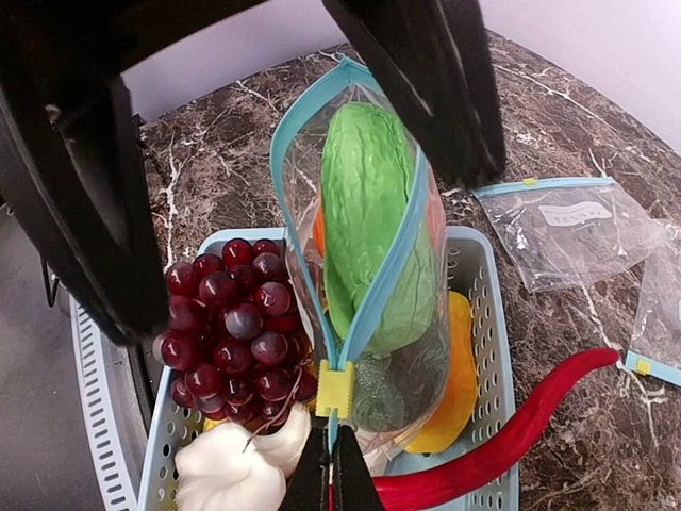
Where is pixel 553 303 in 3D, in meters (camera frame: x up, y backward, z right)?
(-0.042, -0.283, 0.199)

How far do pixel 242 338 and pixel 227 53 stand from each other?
590mm

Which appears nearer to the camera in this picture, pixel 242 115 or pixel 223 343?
pixel 223 343

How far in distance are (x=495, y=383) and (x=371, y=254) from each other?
0.14 m

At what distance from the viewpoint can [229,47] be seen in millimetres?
574

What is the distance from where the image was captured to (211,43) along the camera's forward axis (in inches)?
21.73

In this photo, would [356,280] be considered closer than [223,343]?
Yes

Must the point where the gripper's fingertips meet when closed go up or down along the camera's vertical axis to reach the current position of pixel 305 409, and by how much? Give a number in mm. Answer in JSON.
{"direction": "down", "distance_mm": 40}

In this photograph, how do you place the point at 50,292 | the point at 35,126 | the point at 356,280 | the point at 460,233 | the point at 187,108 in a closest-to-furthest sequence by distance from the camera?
1. the point at 35,126
2. the point at 356,280
3. the point at 460,233
4. the point at 50,292
5. the point at 187,108

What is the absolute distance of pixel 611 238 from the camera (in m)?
0.29

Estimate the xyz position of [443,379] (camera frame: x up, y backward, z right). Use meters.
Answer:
(-0.055, -0.152, 0.050)

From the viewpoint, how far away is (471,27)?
0.04m

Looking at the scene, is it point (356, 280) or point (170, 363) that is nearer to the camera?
point (356, 280)

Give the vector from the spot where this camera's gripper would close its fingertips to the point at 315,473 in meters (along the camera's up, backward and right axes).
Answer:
(0.006, 0.025, -0.004)

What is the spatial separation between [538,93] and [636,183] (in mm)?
209

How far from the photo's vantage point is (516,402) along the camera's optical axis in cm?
24.4

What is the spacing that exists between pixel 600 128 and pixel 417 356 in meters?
0.50

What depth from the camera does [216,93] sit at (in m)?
0.57

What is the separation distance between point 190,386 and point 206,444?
0.05 meters

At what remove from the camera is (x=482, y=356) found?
0.729 ft

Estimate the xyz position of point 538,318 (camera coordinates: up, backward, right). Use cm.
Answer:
(-5.4, -27.8, 18.0)

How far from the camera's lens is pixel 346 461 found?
0.07 m

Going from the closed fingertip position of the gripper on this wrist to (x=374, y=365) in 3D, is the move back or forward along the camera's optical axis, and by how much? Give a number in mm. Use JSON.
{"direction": "forward", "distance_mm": 31}

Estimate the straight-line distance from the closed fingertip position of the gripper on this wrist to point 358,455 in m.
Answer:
0.02

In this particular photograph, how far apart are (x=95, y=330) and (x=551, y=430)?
0.44 metres

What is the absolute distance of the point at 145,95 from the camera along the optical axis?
56.5 centimetres

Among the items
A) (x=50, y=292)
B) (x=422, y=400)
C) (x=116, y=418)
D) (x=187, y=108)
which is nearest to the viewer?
(x=422, y=400)
